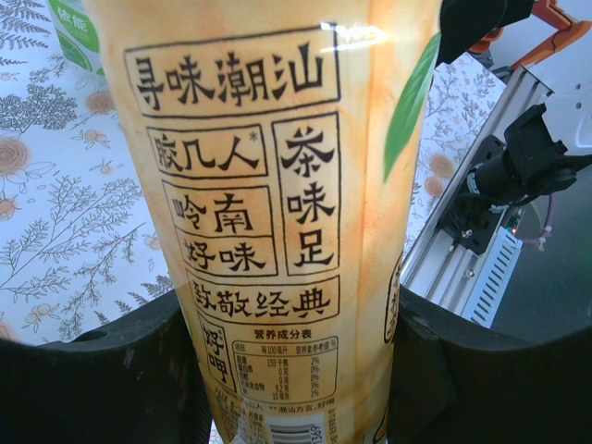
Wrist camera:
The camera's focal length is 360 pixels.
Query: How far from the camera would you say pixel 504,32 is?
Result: 0.634 metres.
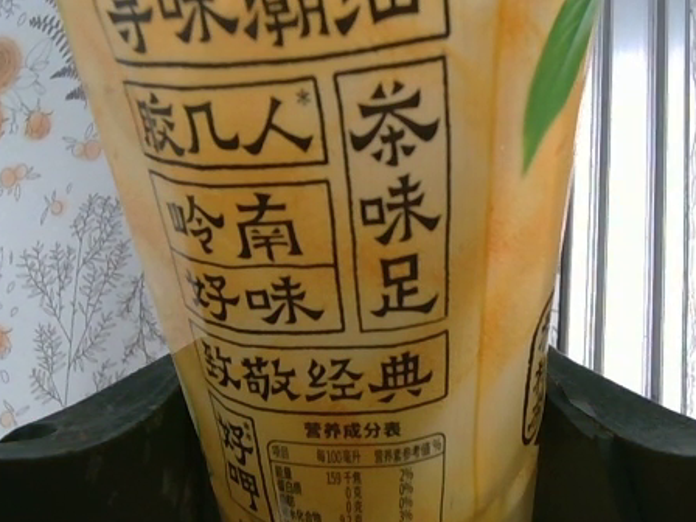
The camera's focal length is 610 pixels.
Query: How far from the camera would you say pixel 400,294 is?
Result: 0.064 metres.
